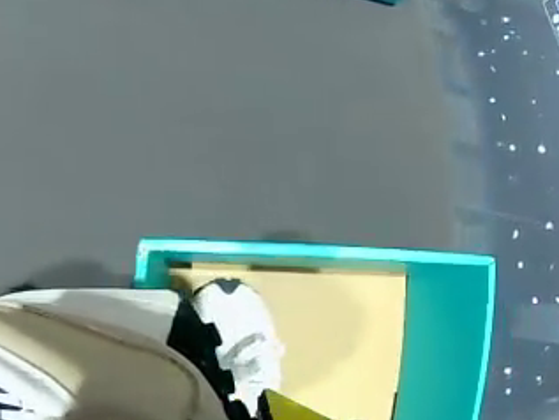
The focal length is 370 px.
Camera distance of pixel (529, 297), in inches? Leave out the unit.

18.5

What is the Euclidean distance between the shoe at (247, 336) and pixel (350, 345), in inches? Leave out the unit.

5.5

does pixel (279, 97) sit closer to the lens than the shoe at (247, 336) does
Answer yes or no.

No

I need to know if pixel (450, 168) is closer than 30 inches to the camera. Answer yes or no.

Yes

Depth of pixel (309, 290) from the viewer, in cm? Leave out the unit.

39.1

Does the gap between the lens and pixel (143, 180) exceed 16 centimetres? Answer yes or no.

Yes

